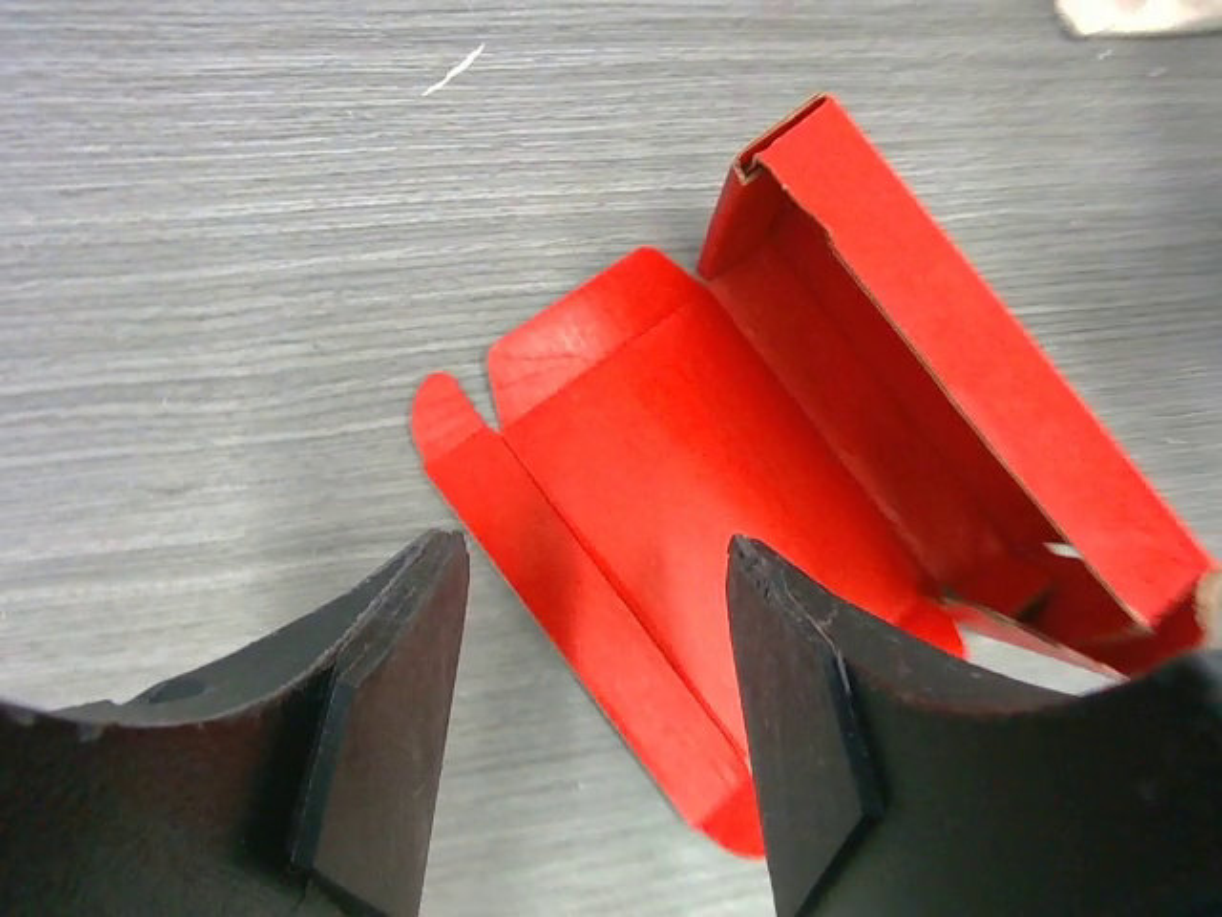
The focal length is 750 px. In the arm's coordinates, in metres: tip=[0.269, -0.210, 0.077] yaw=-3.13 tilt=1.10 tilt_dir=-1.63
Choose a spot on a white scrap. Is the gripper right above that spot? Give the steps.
White scrap: at (478, 52)
Where the gripper would land: (565, 576)
Gap right in the picture ≈ -0.030 m
Gap up in the picture ≈ 0.163 m
Picture right, in the arm's axes = (cos(yaw), sin(yaw)) = (cos(-3.13), sin(-3.13)) = (-1.000, -0.012)
Picture up, in the arm's axes = (-sin(yaw), cos(yaw)) = (0.012, -1.000)
Move = gap right × picture right + gap up × picture up = -0.030 × (-1.000, -0.012) + 0.163 × (0.012, -1.000) = (0.032, -0.163) m
New position = tip + move = (0.269, -0.210) + (0.032, -0.163) = (0.301, -0.373) m
Length of the move = √(0.032² + (-0.163)²) = 0.166 m
Lined up (within 0.02 m)? 0.166 ≥ 0.02, so no
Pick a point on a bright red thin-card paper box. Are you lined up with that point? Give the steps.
Bright red thin-card paper box: at (833, 400)
Where the gripper would land: (565, 576)
Gap right in the picture ≈ 0.082 m
Gap up in the picture ≈ 0.054 m
Picture right, in the arm's axes = (cos(yaw), sin(yaw)) = (cos(-3.13), sin(-3.13)) = (-1.000, -0.012)
Picture up, in the arm's axes = (-sin(yaw), cos(yaw)) = (0.012, -1.000)
Move = gap right × picture right + gap up × picture up = 0.082 × (-1.000, -0.012) + 0.054 × (0.012, -1.000) = (-0.081, -0.055) m
New position = tip + move = (0.269, -0.210) + (-0.081, -0.055) = (0.188, -0.265) m
Length of the move = √((-0.081)² + (-0.055)²) = 0.098 m
Lined up (within 0.02 m)? 0.098 ≥ 0.02, so no
